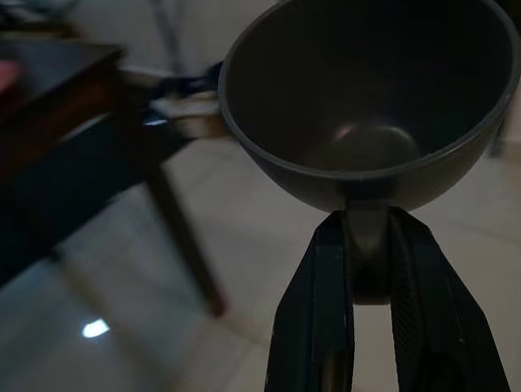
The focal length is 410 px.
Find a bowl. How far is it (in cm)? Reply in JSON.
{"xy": [372, 89], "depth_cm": 15.6}
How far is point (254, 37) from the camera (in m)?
0.12
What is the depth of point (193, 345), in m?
0.93
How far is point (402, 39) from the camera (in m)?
0.14
